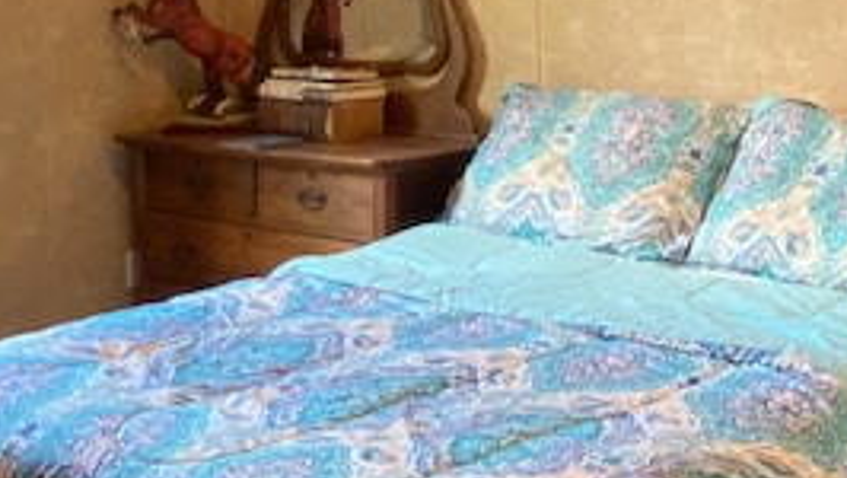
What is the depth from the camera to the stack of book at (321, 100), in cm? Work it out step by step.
Edge pixels: (256, 100), (385, 108)
Physical size parallel to the image plane ≈ 35.8 cm
Apparent size = √((385 − 256)² + (108 − 100)²) = 129 px
Focal length ≈ 1360 px
Depth = focal length × physical size / apparent size = 1360 × 35.8 / 129 = 377.4 cm
